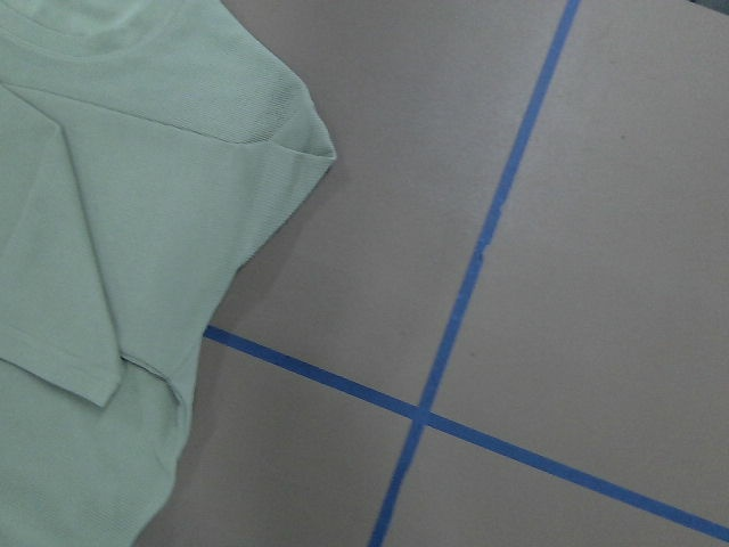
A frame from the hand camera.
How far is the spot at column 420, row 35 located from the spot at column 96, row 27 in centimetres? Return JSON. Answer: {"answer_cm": 26.6}
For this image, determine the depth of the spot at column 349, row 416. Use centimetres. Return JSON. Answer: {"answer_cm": 39.4}
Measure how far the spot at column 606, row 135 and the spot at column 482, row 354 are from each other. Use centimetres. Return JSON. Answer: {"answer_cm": 20.6}
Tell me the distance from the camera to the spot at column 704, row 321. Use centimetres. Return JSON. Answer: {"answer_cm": 40.9}
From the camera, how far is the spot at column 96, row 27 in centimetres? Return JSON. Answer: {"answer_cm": 42.9}
